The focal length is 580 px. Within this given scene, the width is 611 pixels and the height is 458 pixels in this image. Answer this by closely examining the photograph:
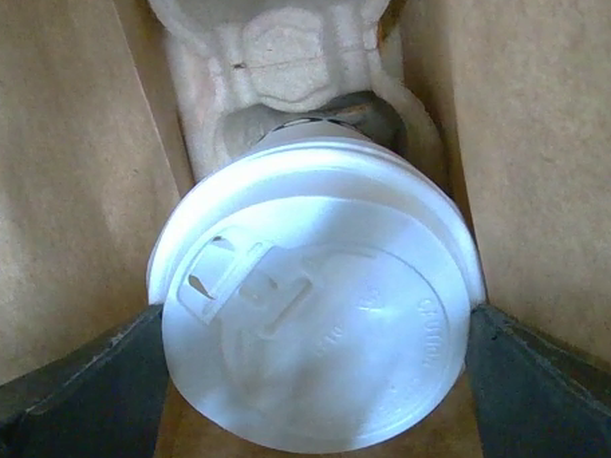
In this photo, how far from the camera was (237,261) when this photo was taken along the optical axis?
0.414ft

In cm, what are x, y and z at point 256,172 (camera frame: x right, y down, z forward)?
(-1.0, -1.2, 12.4)

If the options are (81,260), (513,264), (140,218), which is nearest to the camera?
(513,264)

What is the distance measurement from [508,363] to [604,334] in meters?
0.020

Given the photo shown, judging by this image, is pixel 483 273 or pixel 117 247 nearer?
pixel 483 273

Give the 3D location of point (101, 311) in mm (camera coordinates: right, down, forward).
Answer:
(-52, 21, 149)

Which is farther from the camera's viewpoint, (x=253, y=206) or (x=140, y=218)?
(x=140, y=218)

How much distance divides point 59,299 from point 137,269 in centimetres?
3.0

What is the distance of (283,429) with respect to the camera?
14.5 cm

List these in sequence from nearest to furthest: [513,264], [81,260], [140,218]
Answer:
[513,264], [81,260], [140,218]

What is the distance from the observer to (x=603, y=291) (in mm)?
97

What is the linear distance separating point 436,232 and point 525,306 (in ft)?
0.077

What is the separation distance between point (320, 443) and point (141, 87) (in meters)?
0.115

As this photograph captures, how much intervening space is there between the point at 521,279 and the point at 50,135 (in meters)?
0.113

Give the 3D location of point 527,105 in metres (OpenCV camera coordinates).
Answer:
(0.041, -0.023, 0.107)

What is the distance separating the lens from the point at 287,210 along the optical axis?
11.9cm

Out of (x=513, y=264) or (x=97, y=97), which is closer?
(x=513, y=264)

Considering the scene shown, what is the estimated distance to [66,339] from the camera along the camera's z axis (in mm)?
137

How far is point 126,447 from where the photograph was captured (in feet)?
0.374

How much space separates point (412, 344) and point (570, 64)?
7.1 centimetres

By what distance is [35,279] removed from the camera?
131 mm

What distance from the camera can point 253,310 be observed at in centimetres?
13.3

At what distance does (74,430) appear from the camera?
0.091 m
